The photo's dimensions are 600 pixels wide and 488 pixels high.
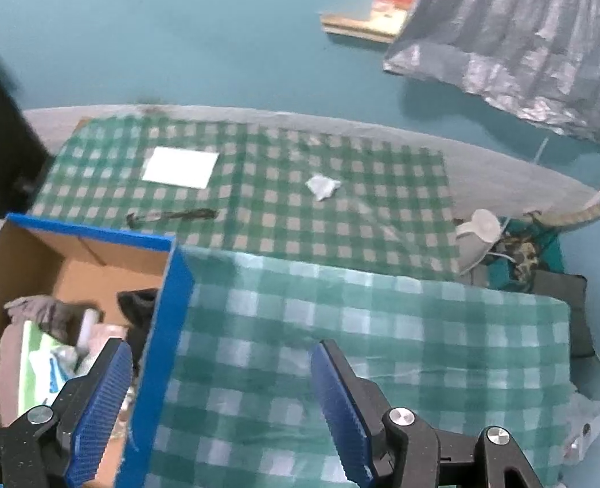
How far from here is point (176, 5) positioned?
63.1 cm

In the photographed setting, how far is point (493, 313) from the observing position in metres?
0.431

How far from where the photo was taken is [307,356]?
1.266 ft

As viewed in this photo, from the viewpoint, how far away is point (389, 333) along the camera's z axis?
40.8 centimetres

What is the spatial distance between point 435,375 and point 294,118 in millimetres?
761

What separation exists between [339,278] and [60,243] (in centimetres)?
34.6

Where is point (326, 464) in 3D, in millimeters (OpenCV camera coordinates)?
(40, 236, 333)

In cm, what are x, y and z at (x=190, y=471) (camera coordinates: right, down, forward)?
(-10.6, 24.6, 31.2)

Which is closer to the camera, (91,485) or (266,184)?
(91,485)

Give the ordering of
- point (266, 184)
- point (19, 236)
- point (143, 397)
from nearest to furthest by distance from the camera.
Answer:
point (143, 397) < point (19, 236) < point (266, 184)

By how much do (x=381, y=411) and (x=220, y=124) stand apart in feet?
3.169

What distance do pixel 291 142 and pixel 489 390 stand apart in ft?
2.510

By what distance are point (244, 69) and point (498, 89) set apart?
24.46 inches

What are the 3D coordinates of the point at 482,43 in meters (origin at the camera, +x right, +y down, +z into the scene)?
(0.426, -0.428, 0.611)

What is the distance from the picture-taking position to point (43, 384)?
265 millimetres

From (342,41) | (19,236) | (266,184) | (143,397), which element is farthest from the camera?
(266,184)

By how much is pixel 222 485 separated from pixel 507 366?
385 mm

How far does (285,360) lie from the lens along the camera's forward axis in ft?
1.251

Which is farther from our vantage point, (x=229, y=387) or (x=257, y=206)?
(x=257, y=206)

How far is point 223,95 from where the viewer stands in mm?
890

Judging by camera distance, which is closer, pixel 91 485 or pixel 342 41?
pixel 91 485

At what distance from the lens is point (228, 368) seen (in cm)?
37.0

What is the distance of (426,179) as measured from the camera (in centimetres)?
93.0
